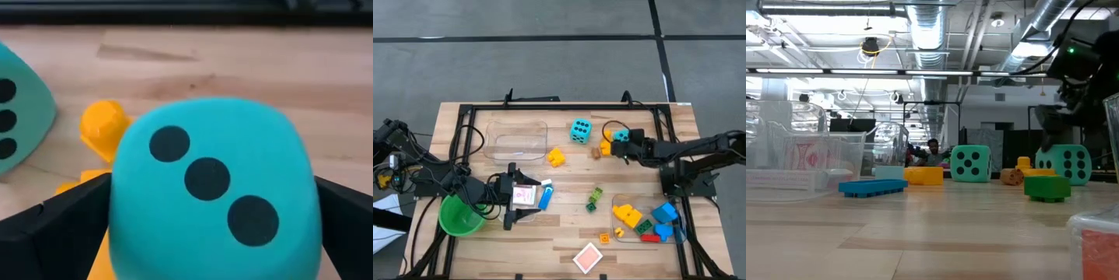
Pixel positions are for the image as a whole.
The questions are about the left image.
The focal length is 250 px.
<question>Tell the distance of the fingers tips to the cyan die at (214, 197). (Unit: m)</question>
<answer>Around 0.02 m to the cyan die at (214, 197).</answer>
